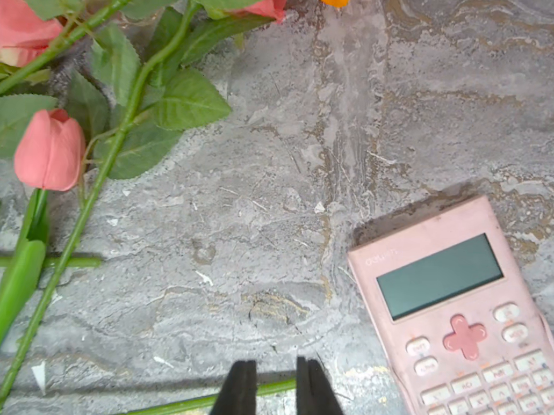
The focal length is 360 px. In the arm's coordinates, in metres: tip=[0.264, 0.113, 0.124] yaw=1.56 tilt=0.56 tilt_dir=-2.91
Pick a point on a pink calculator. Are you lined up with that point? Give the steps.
Pink calculator: pixel (491, 398)
Where the gripper would land: (311, 280)
Error right in the image ≈ 0.093 m
Error up in the image ≈ -0.050 m
Image right, in the arm's axes = (cos(yaw), sin(yaw)) = (cos(1.56), sin(1.56)) = (0.011, 1.000)
Image up, in the arm's axes = (-sin(yaw), cos(yaw)) = (-1.000, 0.011)
Move = error right · image right + error up · image up = 0.093 · (0.011, 1.000) + (-0.050) · (-1.000, 0.011) = (0.051, 0.092) m
Target = tip + move = (0.264, 0.113) + (0.051, 0.092) = (0.315, 0.205) m
Distance to move = √(0.051² + 0.092²) = 0.105 m
Lined up (within 0.02 m)? 0.105 ≥ 0.02, so no
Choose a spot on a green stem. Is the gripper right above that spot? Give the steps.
Green stem: pixel (54, 259)
Where the gripper would land: (311, 280)
Error right in the image ≈ -0.166 m
Error up in the image ≈ 0.008 m
Image right, in the arm's axes = (cos(yaw), sin(yaw)) = (cos(1.56), sin(1.56)) = (0.011, 1.000)
Image up, in the arm's axes = (-sin(yaw), cos(yaw)) = (-1.000, 0.011)
Move = error right · image right + error up · image up = -0.166 · (0.011, 1.000) + 0.008 · (-1.000, 0.011) = (-0.010, -0.166) m
Target = tip + move = (0.264, 0.113) + (-0.010, -0.166) = (0.254, -0.053) m
Distance to move = √((-0.010)² + (-0.166)²) = 0.166 m
Lined up (within 0.02 m)? 0.166 ≥ 0.02, so no
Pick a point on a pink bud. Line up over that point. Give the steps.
Pink bud: pixel (50, 152)
Where the gripper would land: (311, 280)
Error right in the image ≈ -0.149 m
Error up in the image ≈ 0.070 m
Image right, in the arm's axes = (cos(yaw), sin(yaw)) = (cos(1.56), sin(1.56)) = (0.011, 1.000)
Image up, in the arm's axes = (-sin(yaw), cos(yaw)) = (-1.000, 0.011)
Move = error right · image right + error up · image up = -0.149 · (0.011, 1.000) + 0.070 · (-1.000, 0.011) = (-0.072, -0.148) m
Target = tip + move = (0.264, 0.113) + (-0.072, -0.148) = (0.192, -0.035) m
Distance to move = √((-0.072)² + (-0.148)²) = 0.165 m
Lined up before moving (within 0.02 m)? 0.165 ≥ 0.02, so no
